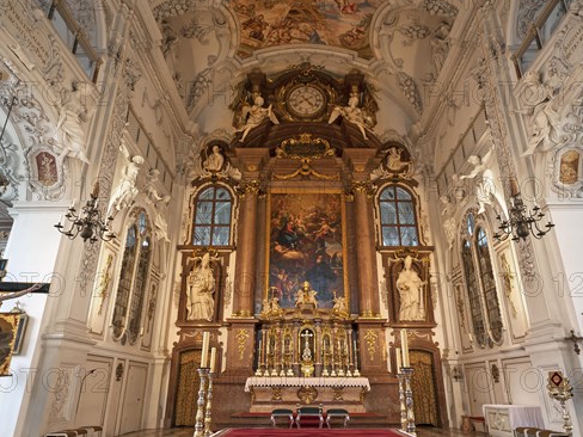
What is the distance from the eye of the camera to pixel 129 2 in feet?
30.9

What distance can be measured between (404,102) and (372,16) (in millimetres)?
3192

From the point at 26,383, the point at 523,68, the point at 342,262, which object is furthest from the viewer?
the point at 342,262

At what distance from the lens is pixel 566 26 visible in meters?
6.46

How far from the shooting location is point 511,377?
334 inches

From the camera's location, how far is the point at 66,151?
24.3 ft

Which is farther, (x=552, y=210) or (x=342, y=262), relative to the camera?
(x=342, y=262)

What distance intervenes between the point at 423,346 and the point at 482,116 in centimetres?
670

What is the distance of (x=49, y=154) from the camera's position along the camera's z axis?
761 centimetres

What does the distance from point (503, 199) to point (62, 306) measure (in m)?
8.55

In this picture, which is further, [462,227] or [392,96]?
[392,96]

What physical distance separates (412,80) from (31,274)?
1261cm

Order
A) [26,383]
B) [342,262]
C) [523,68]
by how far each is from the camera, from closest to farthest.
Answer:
1. [26,383]
2. [523,68]
3. [342,262]

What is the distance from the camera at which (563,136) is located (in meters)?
6.82

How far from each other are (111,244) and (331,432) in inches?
265

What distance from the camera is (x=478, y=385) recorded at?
10.3m

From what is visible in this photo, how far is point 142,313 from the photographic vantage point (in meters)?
11.1

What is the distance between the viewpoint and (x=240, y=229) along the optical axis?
13344 mm

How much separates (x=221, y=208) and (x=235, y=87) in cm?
488

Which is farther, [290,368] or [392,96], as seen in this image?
[392,96]

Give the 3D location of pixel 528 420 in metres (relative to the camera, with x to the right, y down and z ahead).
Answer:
(4.33, 3.70, 7.32)

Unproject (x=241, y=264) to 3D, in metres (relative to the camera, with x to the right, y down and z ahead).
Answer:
(-1.54, 1.44, 12.83)

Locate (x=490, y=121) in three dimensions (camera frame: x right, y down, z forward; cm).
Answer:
(422, -206, 855)
